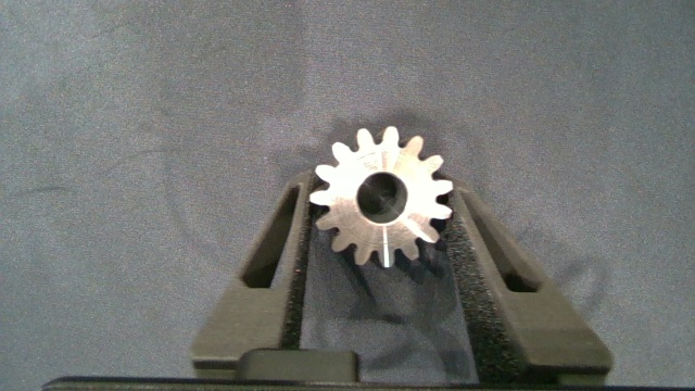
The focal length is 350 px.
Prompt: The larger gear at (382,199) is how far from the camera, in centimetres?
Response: 12.1 cm

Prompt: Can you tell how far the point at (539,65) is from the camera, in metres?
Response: 0.128 m

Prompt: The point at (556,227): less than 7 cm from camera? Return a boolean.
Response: false

